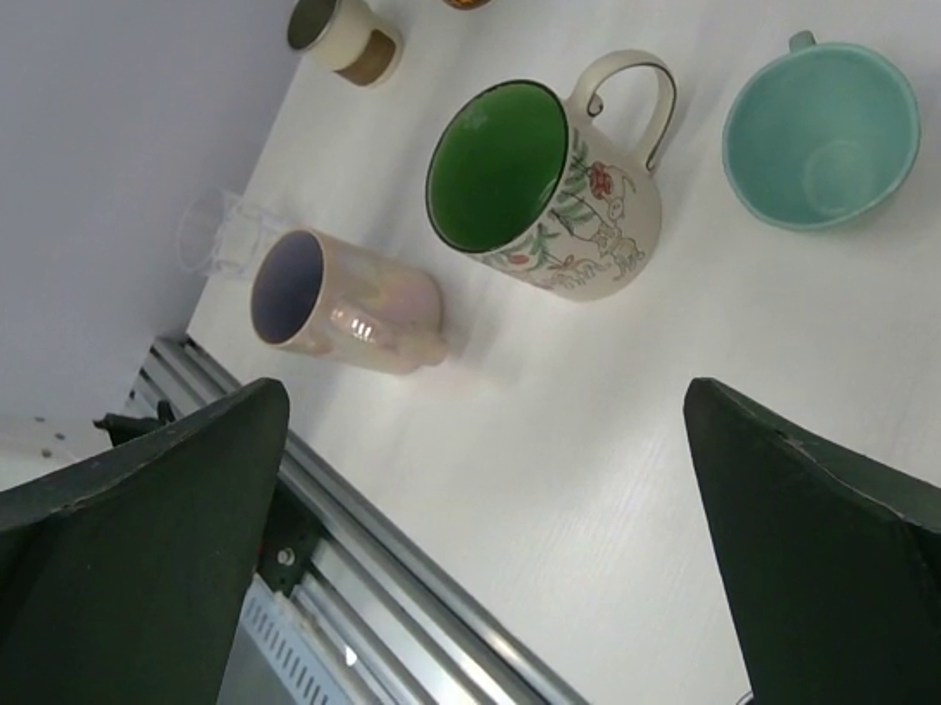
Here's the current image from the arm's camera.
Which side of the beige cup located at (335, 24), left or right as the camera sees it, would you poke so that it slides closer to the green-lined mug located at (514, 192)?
Left
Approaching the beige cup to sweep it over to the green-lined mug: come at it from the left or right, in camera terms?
Left
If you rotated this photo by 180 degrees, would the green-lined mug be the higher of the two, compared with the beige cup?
Yes
